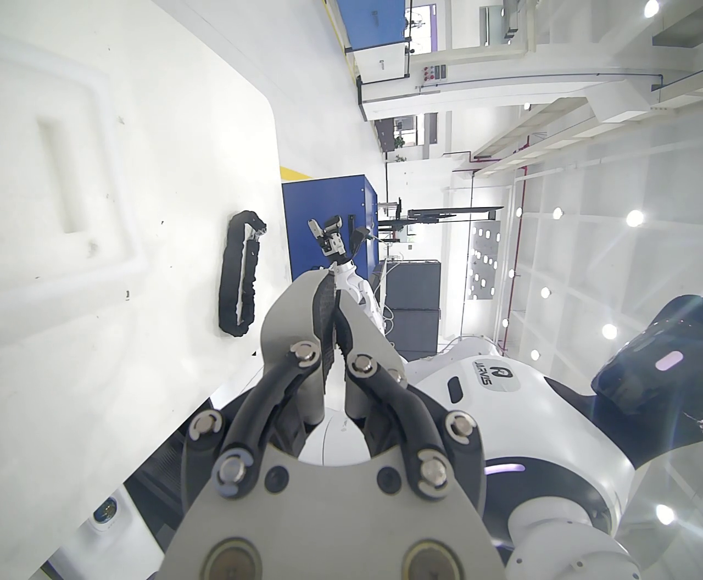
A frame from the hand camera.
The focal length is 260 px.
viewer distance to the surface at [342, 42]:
3.876 metres.
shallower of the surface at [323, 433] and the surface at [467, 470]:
The surface at [467, 470].
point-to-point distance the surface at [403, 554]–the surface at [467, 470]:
0.026 metres.
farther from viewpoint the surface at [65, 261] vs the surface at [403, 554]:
The surface at [65, 261].
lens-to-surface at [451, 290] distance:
6.802 metres.
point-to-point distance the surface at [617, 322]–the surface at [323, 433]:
5.581 metres.
